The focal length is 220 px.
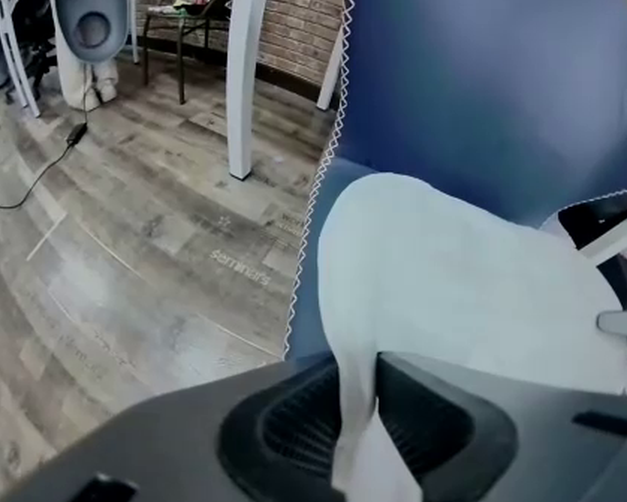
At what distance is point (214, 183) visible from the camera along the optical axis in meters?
0.72

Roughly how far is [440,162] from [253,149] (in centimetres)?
78.7

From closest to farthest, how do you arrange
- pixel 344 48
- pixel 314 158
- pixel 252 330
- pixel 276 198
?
pixel 344 48, pixel 252 330, pixel 276 198, pixel 314 158

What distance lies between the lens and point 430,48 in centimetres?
12.5

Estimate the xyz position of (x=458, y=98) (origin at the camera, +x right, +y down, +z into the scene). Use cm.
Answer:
(12.6, -14.1, 15.2)

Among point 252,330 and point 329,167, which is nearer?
point 329,167

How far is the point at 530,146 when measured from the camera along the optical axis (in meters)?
0.16

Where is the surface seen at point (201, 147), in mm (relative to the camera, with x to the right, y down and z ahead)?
(-434, -379, 789)

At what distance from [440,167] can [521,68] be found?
0.13 m

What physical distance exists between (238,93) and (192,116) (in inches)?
21.88

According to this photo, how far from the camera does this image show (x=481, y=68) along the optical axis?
124mm

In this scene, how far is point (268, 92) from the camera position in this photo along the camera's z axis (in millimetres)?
1093

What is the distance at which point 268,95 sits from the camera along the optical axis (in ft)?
3.53

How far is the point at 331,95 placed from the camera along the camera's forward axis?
1061 millimetres

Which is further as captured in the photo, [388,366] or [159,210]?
[159,210]

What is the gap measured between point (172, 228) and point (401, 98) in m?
0.66

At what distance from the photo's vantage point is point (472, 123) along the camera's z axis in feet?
0.55

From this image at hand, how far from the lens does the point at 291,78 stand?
1089 millimetres

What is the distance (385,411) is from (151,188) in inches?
33.18

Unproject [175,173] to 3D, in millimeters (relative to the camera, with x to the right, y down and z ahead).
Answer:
(-473, -254, 710)

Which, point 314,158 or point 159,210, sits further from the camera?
point 314,158

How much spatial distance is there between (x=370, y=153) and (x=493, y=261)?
0.531 feet

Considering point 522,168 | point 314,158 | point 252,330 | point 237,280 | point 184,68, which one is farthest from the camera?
point 184,68
